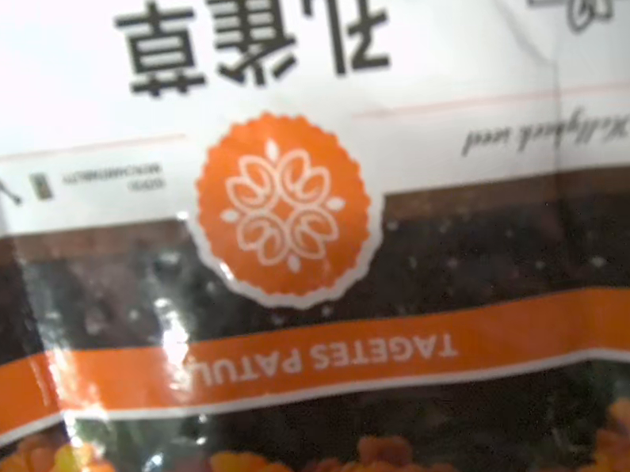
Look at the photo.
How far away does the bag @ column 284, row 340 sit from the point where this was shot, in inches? 3.2 in
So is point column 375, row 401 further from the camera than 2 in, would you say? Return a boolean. True
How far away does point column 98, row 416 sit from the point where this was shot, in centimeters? 8.8 cm
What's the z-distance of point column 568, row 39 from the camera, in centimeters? 6.6 cm
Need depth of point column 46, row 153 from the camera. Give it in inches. 3.1 in
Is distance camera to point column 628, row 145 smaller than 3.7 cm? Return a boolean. False
